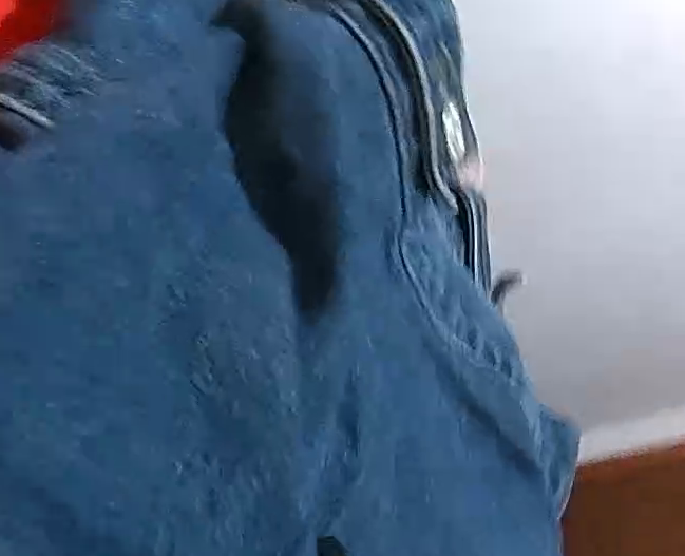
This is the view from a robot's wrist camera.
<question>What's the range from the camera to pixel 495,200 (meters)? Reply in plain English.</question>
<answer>The z-distance from the camera to pixel 495,200 is 1.628 meters.</answer>
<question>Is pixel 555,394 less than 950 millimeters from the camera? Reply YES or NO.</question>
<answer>NO.</answer>
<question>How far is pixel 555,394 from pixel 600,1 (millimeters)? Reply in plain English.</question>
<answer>As the crow flies, pixel 555,394 to pixel 600,1 is 1303 millimeters.</answer>
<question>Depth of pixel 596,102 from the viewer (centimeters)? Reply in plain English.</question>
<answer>In camera coordinates, pixel 596,102 has a depth of 141.9 centimeters.</answer>
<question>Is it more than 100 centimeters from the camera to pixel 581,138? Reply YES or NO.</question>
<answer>YES.</answer>
